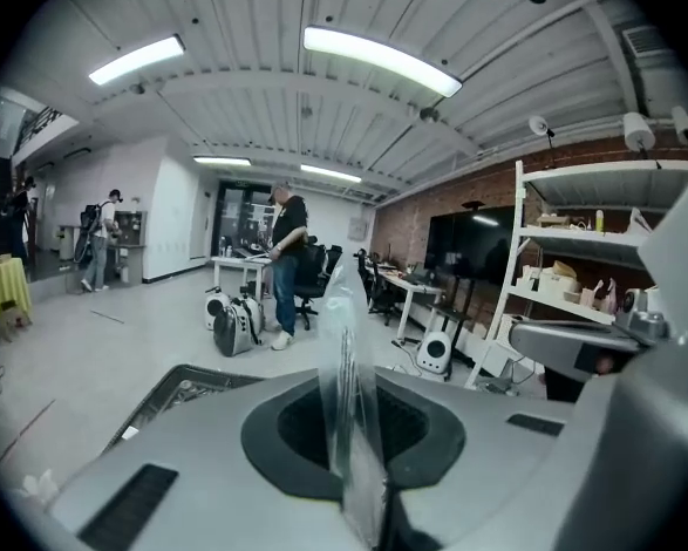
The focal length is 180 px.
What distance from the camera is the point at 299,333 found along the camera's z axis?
6.359 feet

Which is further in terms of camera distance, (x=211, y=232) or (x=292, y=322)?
(x=211, y=232)

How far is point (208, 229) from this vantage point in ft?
13.836

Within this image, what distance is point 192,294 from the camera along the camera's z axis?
2.329 m

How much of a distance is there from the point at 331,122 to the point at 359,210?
300.7cm

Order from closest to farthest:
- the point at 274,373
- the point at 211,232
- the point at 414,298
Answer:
the point at 274,373, the point at 414,298, the point at 211,232

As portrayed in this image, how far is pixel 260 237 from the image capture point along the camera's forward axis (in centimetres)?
312.5

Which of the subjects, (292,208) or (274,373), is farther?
(292,208)

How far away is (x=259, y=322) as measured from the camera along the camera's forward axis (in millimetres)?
1682

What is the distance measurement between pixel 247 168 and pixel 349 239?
130.11 inches

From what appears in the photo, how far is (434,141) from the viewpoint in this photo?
81.08 inches

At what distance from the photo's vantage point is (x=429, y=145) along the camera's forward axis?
7.224 ft

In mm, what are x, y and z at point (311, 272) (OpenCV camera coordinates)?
(-451, -42, 2396)

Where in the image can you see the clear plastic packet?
(346, 335)

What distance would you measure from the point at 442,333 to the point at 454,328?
0.643m

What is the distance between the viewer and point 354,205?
16.377ft

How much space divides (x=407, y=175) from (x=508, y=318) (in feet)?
11.361

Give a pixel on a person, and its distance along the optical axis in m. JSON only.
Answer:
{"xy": [287, 259], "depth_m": 1.573}

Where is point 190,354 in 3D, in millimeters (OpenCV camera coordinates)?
(-1311, 666, 1142)
